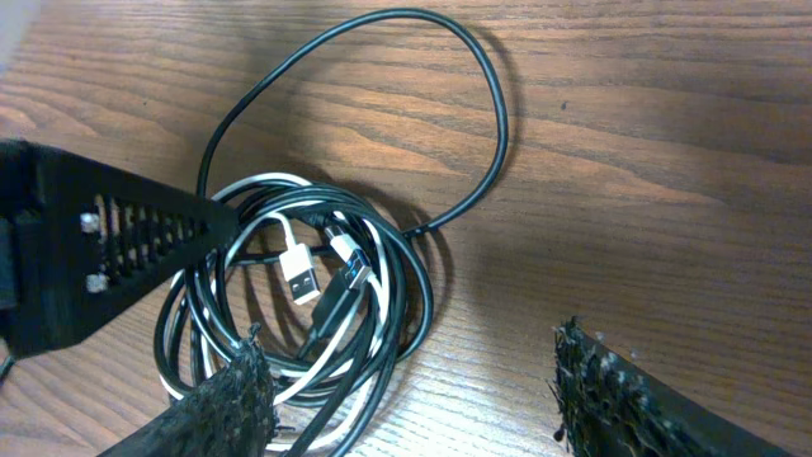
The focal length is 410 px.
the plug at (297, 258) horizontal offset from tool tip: 1.9 in to the left
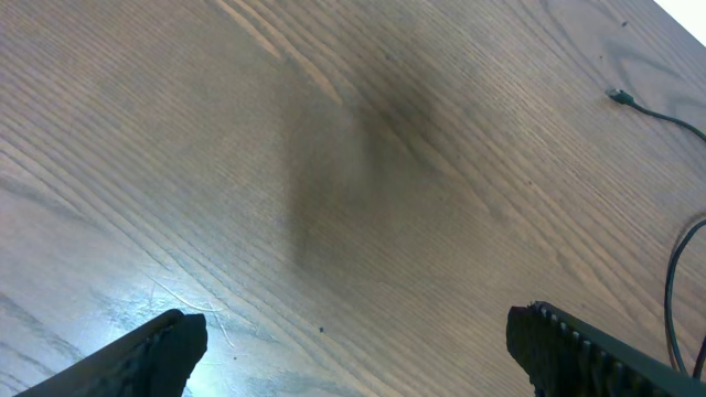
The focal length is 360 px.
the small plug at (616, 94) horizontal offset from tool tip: 10.9 in to the right
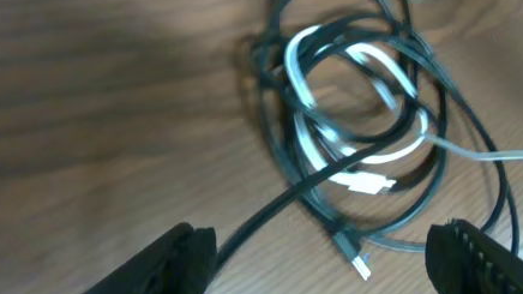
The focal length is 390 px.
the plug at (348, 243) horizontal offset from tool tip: 0.6 in to the right
